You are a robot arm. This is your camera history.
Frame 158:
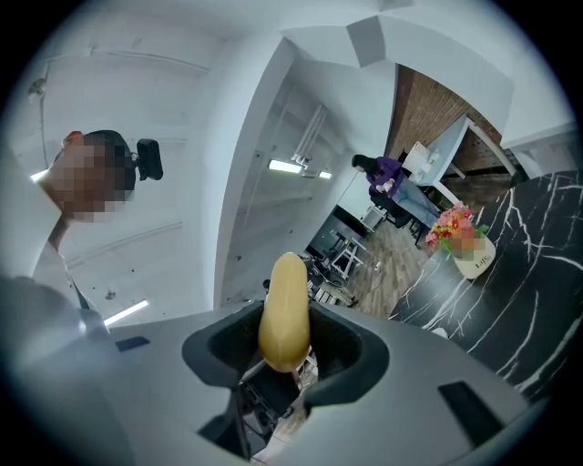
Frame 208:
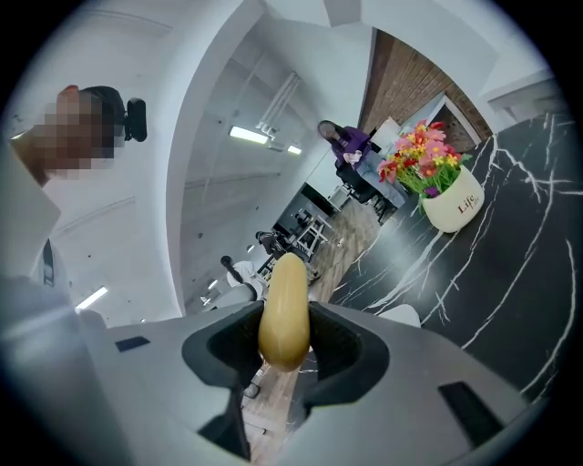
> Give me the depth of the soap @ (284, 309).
Depth: 0.08 m.
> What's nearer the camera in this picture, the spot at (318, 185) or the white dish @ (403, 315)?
Looks like the white dish @ (403, 315).
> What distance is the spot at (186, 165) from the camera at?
Somewhere near 1.04 m.
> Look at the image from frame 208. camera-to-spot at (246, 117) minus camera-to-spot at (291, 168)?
Roughly -3.26 m.
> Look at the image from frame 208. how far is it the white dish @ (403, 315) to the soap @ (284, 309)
About 0.20 m, straight-line.
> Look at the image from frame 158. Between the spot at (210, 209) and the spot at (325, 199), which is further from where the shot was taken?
The spot at (325, 199) is further.
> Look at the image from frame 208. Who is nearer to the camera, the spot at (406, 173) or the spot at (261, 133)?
Closer: the spot at (406, 173)
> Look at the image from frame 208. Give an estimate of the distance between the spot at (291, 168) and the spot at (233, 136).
Roughly 3.84 m in a straight line.
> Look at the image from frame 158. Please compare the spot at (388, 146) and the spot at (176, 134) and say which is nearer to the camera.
That's the spot at (176, 134).
